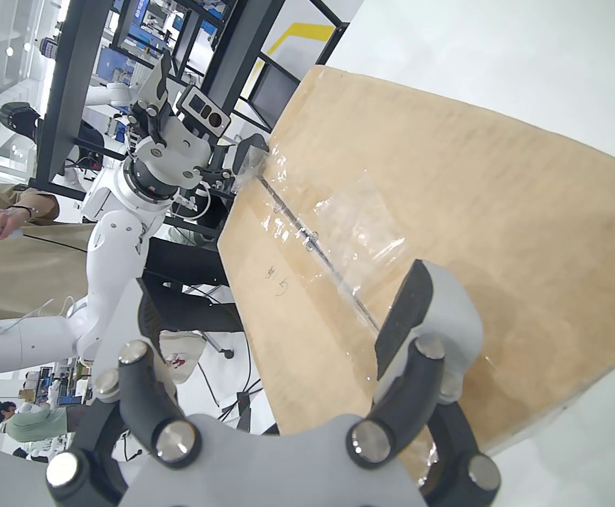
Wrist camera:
How far does the camera sit from the surface at (32, 285)?
[A] 30.1 cm [B] 59.0 cm
=> B
Find the real distance, not the image one, between the surface at (481, 64) and the surface at (32, 285).
[A] 219.3 cm [B] 99.8 cm
=> B
How far does the surface at (489, 140) lie from the point of view of this shot?
[A] 13.1 cm [B] 6.6 cm
=> A
From the camera, how far is the surface at (548, 338)?
[A] 5.8 cm [B] 10.0 cm [C] 3.4 cm [D] 17.2 cm
=> B
Estimate the real-world distance between the surface at (489, 140) and the surface at (476, 67).
[A] 13.0 cm [B] 26.2 cm
=> B
